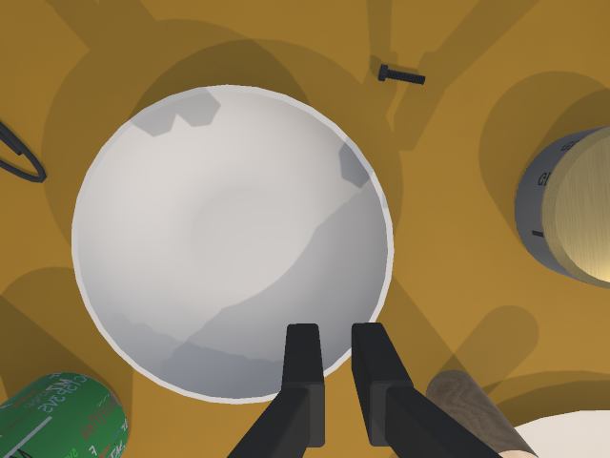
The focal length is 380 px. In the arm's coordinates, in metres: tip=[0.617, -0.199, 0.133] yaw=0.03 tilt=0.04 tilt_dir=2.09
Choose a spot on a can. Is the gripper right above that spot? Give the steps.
Can: at (569, 206)
Where the gripper would land: (323, 274)
Gap right in the picture ≈ 0.122 m
Gap up in the picture ≈ 0.041 m
Picture right, in the arm's axes = (cos(yaw), sin(yaw)) = (cos(0.03), sin(0.03)) = (1.000, 0.030)
Picture up, in the arm's axes = (-sin(yaw), cos(yaw)) = (-0.030, 1.000)
Move = gap right · picture right + gap up · picture up = 0.122 · (1.000, 0.030) + 0.041 · (-0.030, 1.000) = (0.121, 0.045) m
New position = tip + move = (0.617, -0.199) + (0.121, 0.045) = (0.738, -0.154) m
Length of the move = √(0.121² + 0.045²) = 0.129 m
Lined up (within 0.02 m)? 0.129 ≥ 0.02, so no
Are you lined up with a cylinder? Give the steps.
Cylinder: at (477, 413)
Where the gripper would land: (323, 274)
Gap right in the picture ≈ 0.076 m
Gap up in the picture ≈ -0.063 m
Picture right, in the arm's axes = (cos(yaw), sin(yaw)) = (cos(0.03), sin(0.03)) = (1.000, 0.030)
Picture up, in the arm's axes = (-sin(yaw), cos(yaw)) = (-0.030, 1.000)
Move = gap right · picture right + gap up · picture up = 0.076 · (1.000, 0.030) + (-0.063) · (-0.030, 1.000) = (0.078, -0.061) m
New position = tip + move = (0.617, -0.199) + (0.078, -0.061) = (0.695, -0.260) m
Length of the move = √(0.078² + (-0.061)²) = 0.099 m
Lined up (within 0.02 m)? 0.099 ≥ 0.02, so no
